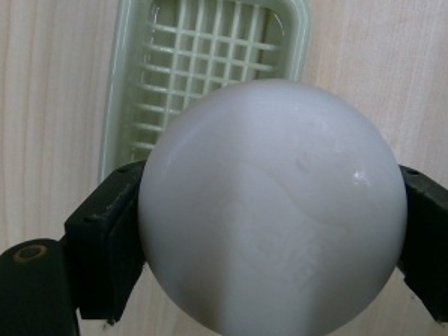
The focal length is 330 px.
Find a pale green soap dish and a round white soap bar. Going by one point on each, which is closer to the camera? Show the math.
Pale green soap dish: at (211, 33), depth ≈ 15.7 cm
Round white soap bar: at (272, 202), depth ≈ 6.8 cm
Comparison: 6.8 < 15.7
Answer: round white soap bar
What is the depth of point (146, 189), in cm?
7.5
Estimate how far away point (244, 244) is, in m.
0.070
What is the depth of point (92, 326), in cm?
20.5
